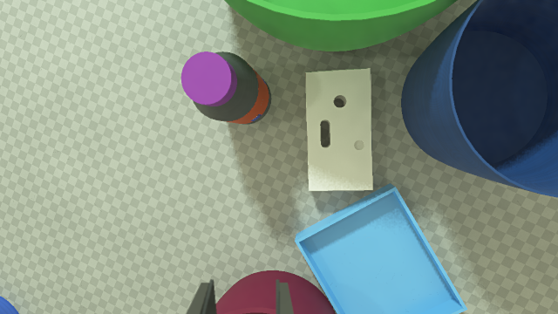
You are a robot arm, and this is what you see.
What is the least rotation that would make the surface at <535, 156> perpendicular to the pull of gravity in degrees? 86 deg
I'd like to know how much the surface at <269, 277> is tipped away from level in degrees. 84 deg
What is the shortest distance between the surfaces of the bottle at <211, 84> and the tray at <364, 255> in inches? 4 inches
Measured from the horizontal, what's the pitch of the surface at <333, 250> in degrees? 0 deg
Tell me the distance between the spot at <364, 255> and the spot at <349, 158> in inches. 4 inches
